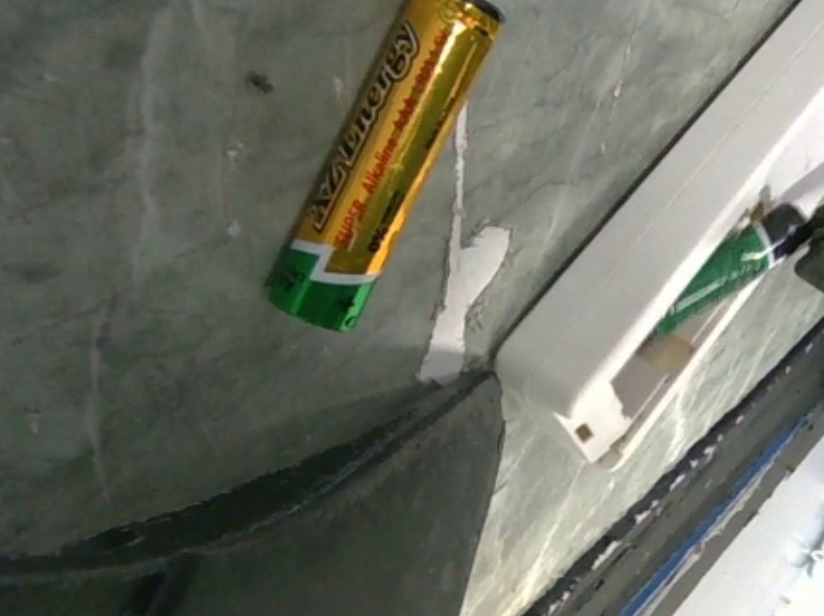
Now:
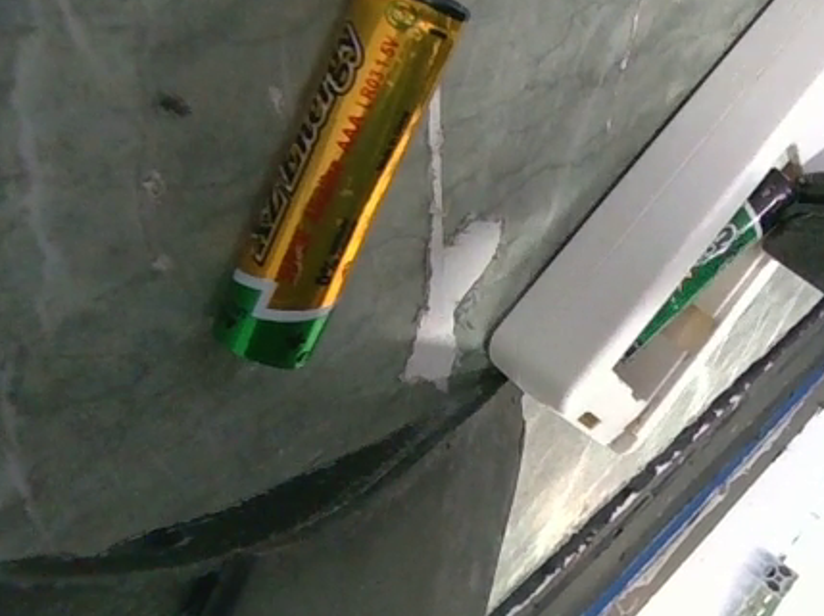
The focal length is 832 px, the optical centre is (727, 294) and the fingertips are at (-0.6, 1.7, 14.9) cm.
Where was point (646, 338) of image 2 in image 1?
[635, 355]
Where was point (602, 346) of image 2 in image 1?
[601, 349]
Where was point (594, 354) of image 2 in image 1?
[594, 356]
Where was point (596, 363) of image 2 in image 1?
[602, 370]
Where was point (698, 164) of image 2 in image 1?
[691, 194]
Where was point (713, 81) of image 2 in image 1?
[705, 119]
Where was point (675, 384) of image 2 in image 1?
[657, 406]
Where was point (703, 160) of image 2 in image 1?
[696, 191]
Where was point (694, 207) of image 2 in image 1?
[689, 232]
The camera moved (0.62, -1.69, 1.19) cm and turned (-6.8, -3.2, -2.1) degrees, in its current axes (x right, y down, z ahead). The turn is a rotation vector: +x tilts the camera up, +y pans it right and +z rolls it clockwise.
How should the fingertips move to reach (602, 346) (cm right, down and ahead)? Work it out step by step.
Match in image 1: (601, 349)
Lens distortion: small
Without the rotation = (601, 349) rotated by (6.8, 3.2, 2.1) degrees = (648, 246)
Disparity in y = 246 - 346 = -100 px
Pixels from centre = 246 - 294 = -48 px
Depth = (focal length · move down - pixels from centre · move ahead) / disparity = (832 · (-1.69) - (-48) · 1.19) / (-100) = (-1406.08 - (-57.12)) / (-100) = -1348.96 / (-100) = 13.5 cm
Right of the camera = (x - centre x) · depth / focal length = (602 - 727) · 13.5 / 832 = -2.0 cm
Down from the camera = (y - centre y) · depth / focal length = (346 - 294) · 13.5 / 832 = 0.8 cm
Offset = (right, down, depth) - fingertips = (-2.0, 0.8, 13.5) - (-0.6, 1.7, 14.9) = (-1.4, -0.9, -1.4) cm
If I closed now, would that point be between the fingertips? maybe
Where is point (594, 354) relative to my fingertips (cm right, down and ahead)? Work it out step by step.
Match in image 1: (594, 356)
Lens distortion: small
Without the rotation = (594, 356) rotated by (6.8, 3.2, 2.1) degrees = (641, 253)
Disparity in y = 253 - 354 = -101 px
Pixels from centre = 253 - 294 = -41 px
Depth = (focal length · move down - pixels from centre · move ahead) / disparity = (832 · (-1.69) - (-41) · 1.19) / (-101) = (-1406.08 - (-48.79)) / (-101) = -1357.29 / (-101) = 13.4 cm
Right of the camera = (x - centre x) · depth / focal length = (594 - 727) · 13.4 / 832 = -2.1 cm
Down from the camera = (y - centre y) · depth / focal length = (354 - 294) · 13.4 / 832 = 1.0 cm
Offset = (right, down, depth) - fingertips = (-2.1, 1.0, 13.4) - (-0.6, 1.7, 14.9) = (-1.5, -0.7, -1.5) cm
If I closed now, would that point be between the fingertips? maybe
